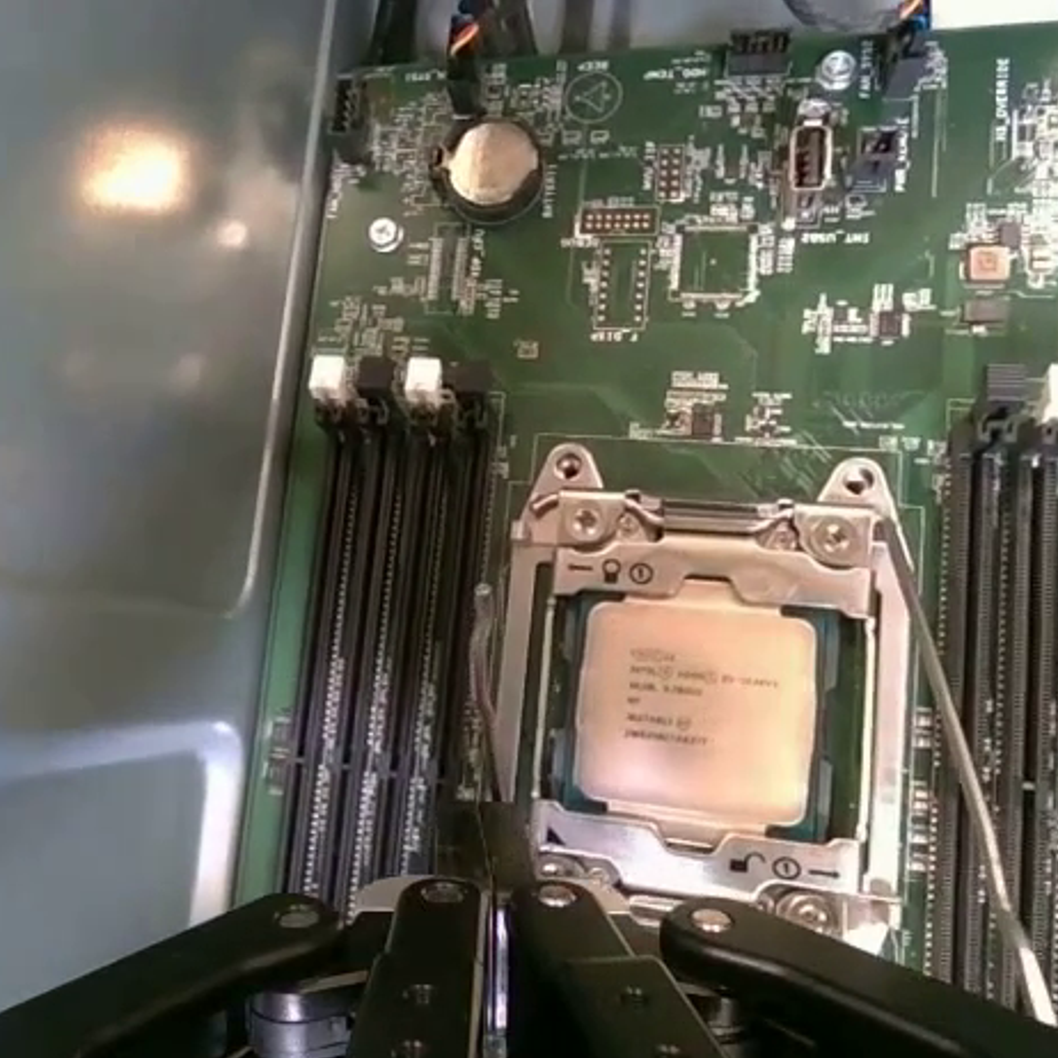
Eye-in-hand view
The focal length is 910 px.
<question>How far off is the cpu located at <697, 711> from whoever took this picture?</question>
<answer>16.8 cm.</answer>
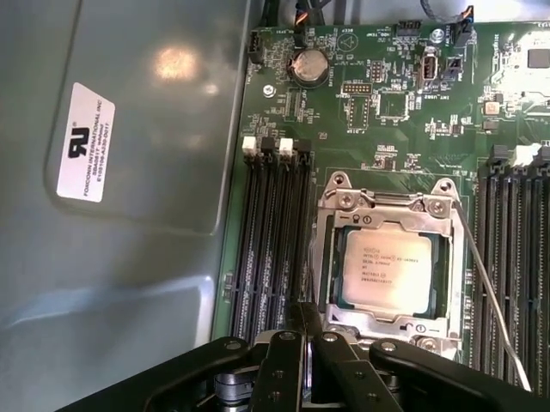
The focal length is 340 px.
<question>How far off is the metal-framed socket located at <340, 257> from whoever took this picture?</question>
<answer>17.7 cm.</answer>
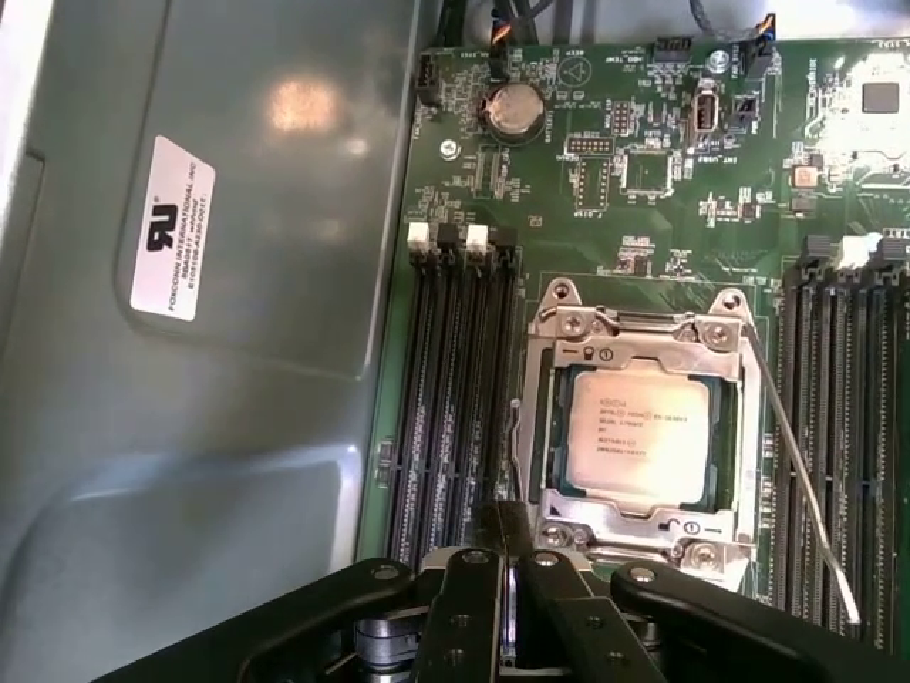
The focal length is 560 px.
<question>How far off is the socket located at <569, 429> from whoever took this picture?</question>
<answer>18.3 cm.</answer>
